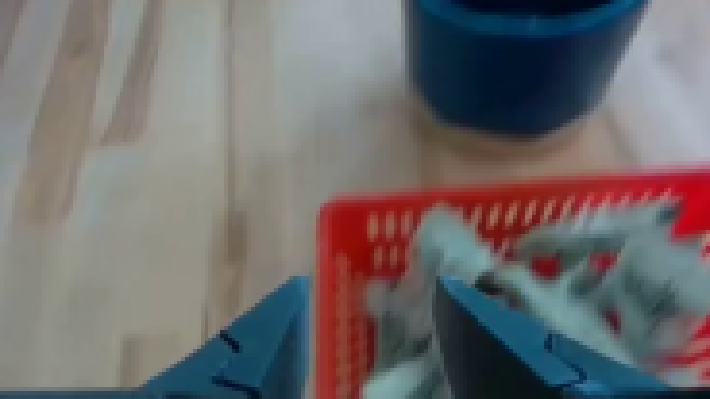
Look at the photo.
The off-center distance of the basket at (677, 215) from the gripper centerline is 0.12 metres to the right.
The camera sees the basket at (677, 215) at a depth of 0.17 metres.
